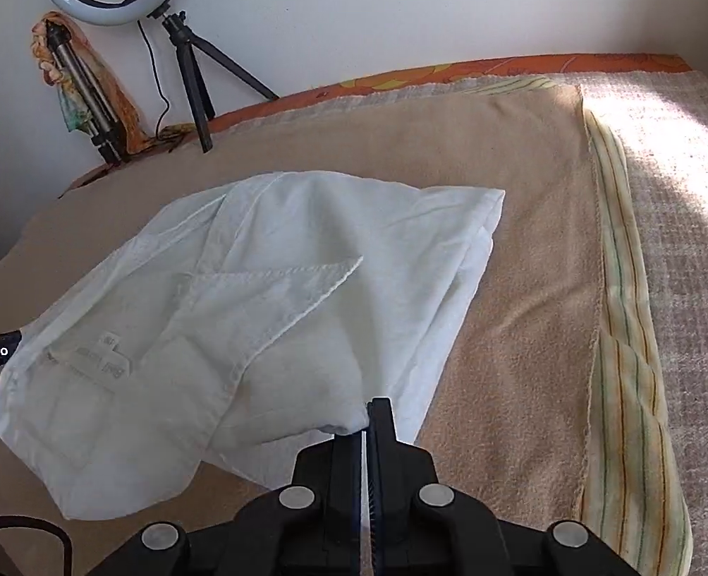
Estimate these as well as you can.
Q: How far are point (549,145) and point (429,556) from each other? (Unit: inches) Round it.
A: Looks like 13 inches.
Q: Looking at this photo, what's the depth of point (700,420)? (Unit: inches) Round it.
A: Depth: 6 inches.
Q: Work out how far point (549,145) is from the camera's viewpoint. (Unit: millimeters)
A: Point (549,145) sits about 304 millimeters away.
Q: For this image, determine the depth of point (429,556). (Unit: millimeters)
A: That's 65 millimeters.
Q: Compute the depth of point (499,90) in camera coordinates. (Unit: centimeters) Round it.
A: I'd say 39 centimeters.
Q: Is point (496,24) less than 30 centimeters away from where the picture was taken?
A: No
